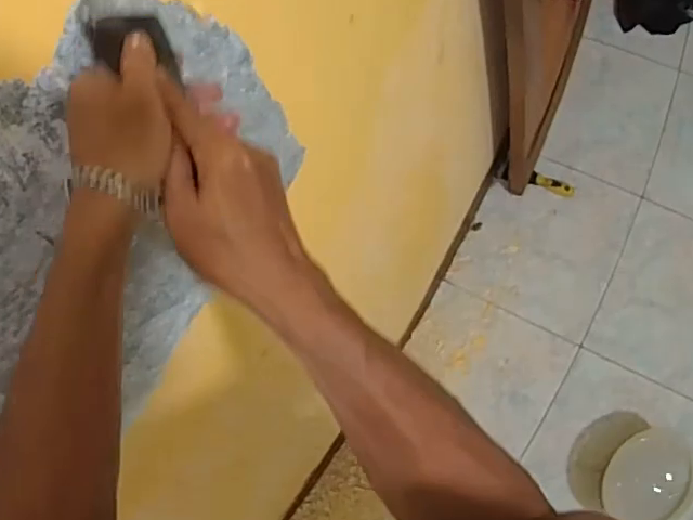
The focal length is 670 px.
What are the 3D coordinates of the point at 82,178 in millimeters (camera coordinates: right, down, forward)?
(-152, -46, 362)

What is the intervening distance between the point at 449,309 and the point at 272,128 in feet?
3.739

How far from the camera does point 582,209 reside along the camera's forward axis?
5.595ft

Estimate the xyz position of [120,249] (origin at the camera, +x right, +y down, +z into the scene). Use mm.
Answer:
(-130, -5, 370)

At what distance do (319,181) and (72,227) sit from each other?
547 mm

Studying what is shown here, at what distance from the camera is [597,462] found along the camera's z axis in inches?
56.36

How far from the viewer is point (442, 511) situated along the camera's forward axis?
1.240ft

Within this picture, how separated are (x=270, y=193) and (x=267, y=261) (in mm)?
44

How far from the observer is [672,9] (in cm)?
183.5

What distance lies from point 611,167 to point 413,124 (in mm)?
916

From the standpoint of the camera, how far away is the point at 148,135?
0.374 meters

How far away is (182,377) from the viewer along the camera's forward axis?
783 mm

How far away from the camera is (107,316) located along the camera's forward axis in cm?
36.3

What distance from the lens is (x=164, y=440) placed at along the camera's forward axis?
2.640 feet

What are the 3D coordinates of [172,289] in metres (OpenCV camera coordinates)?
(-0.170, 0.030, 0.643)

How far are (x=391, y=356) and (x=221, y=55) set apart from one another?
30.5 centimetres

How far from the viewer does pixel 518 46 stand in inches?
44.44
